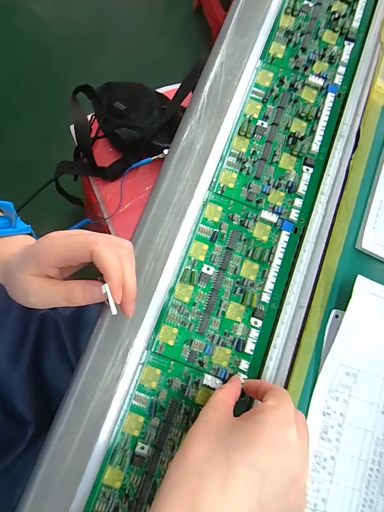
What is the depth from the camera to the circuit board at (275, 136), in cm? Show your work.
Opposite edges: (302, 73), (257, 207)
Physical span parallel to the image plane ≈ 14.1 cm
Apparent span = sqrt((302 - 257)^2 + (207 - 73)^2) = 141 px
Focal length ≈ 280 px
Distance from the camera = focal length * physical span / apparent span = 280 * 14.1 / 141 = 28.0 cm
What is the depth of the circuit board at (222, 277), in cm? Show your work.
Opposite edges: (267, 210), (206, 374)
Physical span parallel to the image plane ≈ 15.8 cm
Apparent span = sqrt((267 - 206)^2 + (374 - 210)^2) = 175 px
Distance from the camera = focal length * physical span / apparent span = 280 * 15.8 / 175 = 25.3 cm
